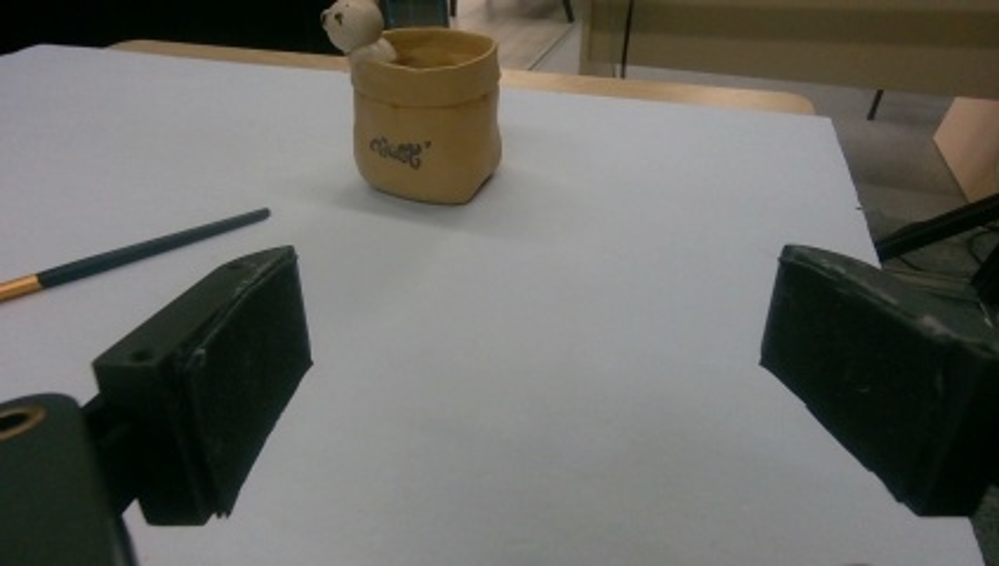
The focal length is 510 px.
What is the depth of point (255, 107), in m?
0.418
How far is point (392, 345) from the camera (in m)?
0.211
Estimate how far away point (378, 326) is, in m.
0.219
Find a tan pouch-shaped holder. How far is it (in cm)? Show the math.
Position in the image: (427, 147)
Opposite edges: (355, 118), (494, 114)
Size in the image = √((494 − 355)² + (118 − 114)²) = 139 px
Physical size ≈ 7.5 cm
Depth = focal length × physical size / size in the image = 510 × 7.5 / 139 = 27.5 cm
